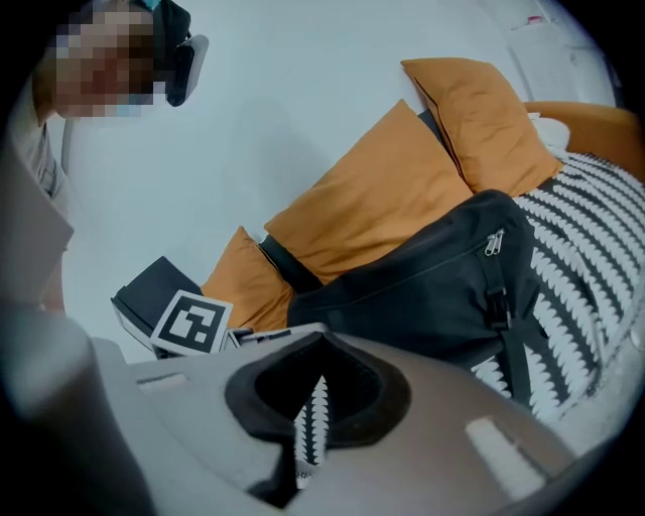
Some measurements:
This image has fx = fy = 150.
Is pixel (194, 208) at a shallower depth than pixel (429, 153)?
No
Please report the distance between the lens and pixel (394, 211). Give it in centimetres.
It's roughly 30.7 centimeters from the lens.
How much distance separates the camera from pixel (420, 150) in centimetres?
27.1 centimeters.
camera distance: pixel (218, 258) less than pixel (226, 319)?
No
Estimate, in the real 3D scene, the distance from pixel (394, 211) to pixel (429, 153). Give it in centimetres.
roughly 17.0 centimeters
